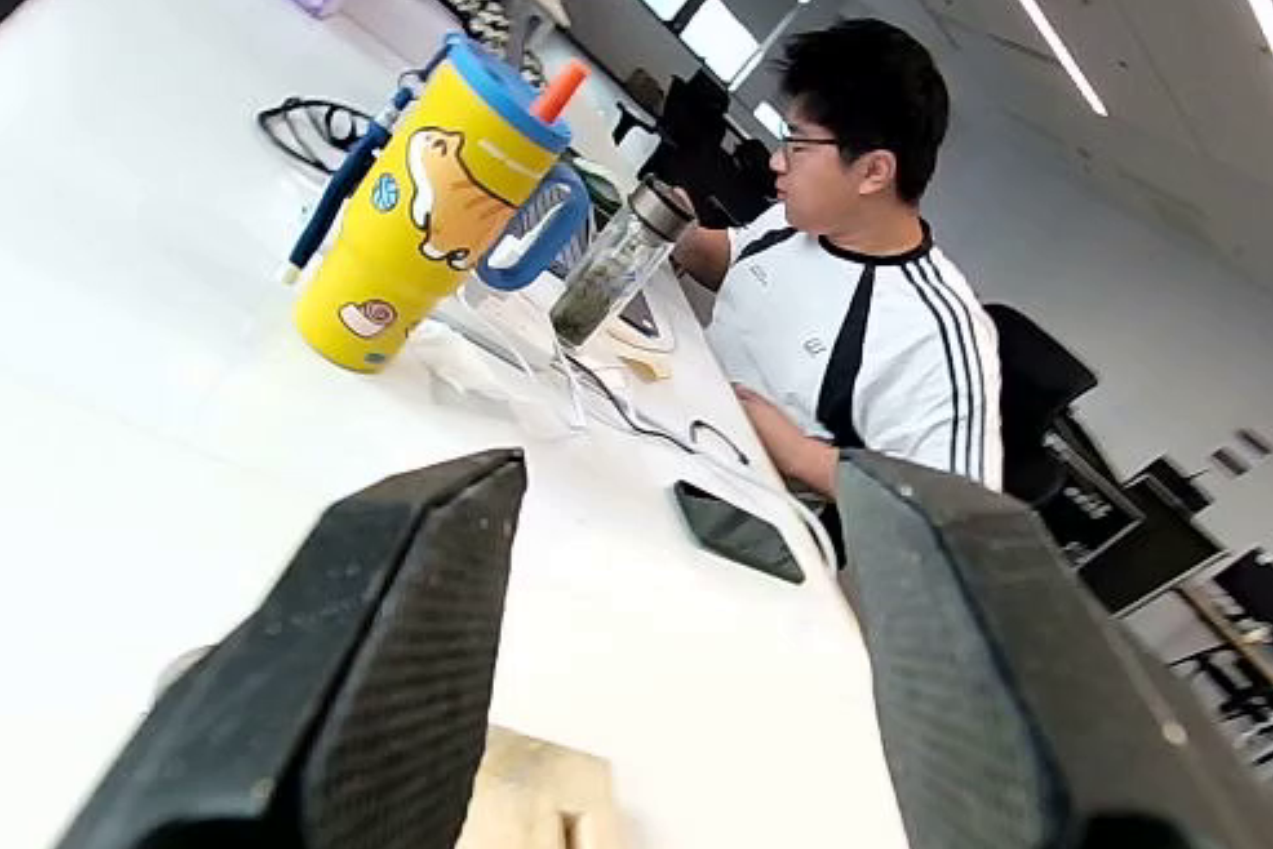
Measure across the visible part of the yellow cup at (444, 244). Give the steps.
Physical size ~ 19.6 cm
Opposite edges: (366, 369), (531, 107)
Apparent size = sqrt((531 - 366)**2 + (369 - 107)**2) = 310 px
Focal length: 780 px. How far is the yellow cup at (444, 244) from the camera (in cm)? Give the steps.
Depth = focal length * physical size / apparent size = 780 * 19.6 / 310 = 49.3 cm
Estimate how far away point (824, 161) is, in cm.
102.6
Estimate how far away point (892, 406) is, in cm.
101.0
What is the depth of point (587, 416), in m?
0.671
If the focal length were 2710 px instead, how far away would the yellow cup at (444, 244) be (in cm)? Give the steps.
Depth = focal length * physical size / apparent size = 2710 * 19.6 / 310 = 171.3 cm
